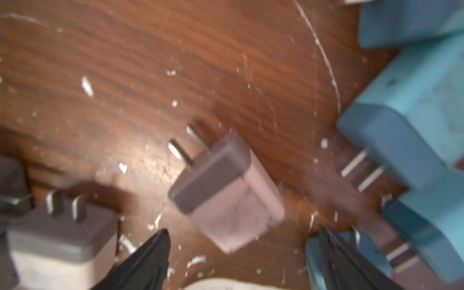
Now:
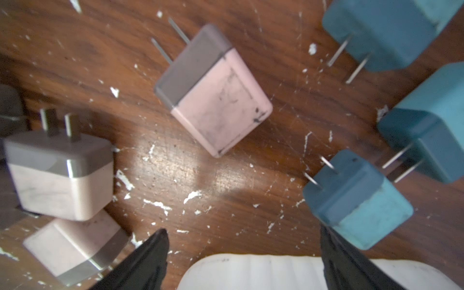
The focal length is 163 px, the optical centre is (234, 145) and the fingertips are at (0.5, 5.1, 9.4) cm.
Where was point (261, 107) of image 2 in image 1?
[275, 215]
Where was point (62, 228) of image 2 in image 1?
out of view
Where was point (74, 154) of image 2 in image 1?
[79, 241]
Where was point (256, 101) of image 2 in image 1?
[269, 210]
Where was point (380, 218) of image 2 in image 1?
out of view
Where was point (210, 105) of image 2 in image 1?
[225, 214]
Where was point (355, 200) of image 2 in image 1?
out of view
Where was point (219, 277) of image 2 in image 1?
out of view
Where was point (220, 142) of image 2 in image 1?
[232, 242]
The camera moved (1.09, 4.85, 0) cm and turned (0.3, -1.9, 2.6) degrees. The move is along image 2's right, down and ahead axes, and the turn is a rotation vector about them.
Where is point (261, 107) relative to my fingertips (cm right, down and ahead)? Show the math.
In image 1: (275, 215)
Lens distortion: small
Without the rotation = (275, 215) rotated by (-0.3, 1.9, -2.6) degrees = (284, 215)
Shift in y = 215 - 107 = 108 px
Pixels from centre = 215 - 145 = 70 px
Depth = (focal length * move down - pixels from centre * move ahead) / shift = (163 * 4.85 - 70 * 0) / 108 = (790.55 - 0) / 108 = 790.55 / 108 = 7.3 cm
Right of the camera = (x - centre x) * depth / focal length = (261 - 234) * 7.3 / 163 = 1.2 cm
Down from the camera = (y - centre y) * depth / focal length = (107 - 145) * 7.3 / 163 = -1.7 cm
Offset = (right, down, depth) - fingertips = (1.2, -1.7, 7.3) - (0.5, 5.1, 9.4) = (0.7, -6.8, -2.1) cm
Between the fingers? no
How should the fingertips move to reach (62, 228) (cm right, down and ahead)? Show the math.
In image 1: out of view, so can't triangulate
Depth by eye ≈ 10.5 cm
Right of the camera ≈ -11.2 cm
Down from the camera ≈ 5.0 cm
Offset = (right, down, depth) - fingertips = (-11.2, 5.0, 10.5) - (0.5, 5.1, 9.4) = (-11.7, -0.1, 1.1) cm
Between the fingers? no
